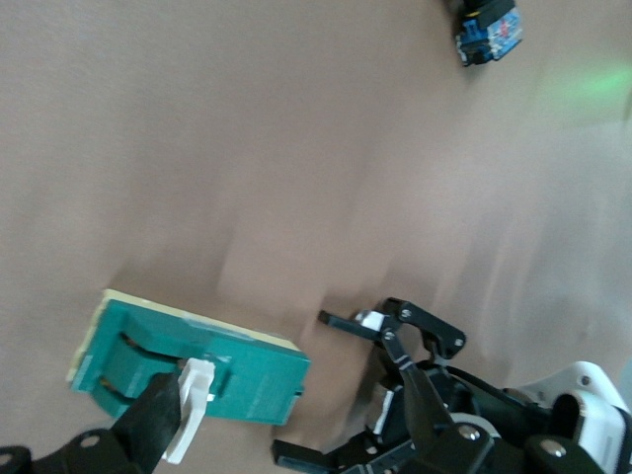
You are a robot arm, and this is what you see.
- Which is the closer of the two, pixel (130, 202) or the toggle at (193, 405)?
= toggle at (193, 405)
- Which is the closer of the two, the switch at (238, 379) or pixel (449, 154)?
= switch at (238, 379)
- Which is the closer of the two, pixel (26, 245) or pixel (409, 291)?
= pixel (26, 245)
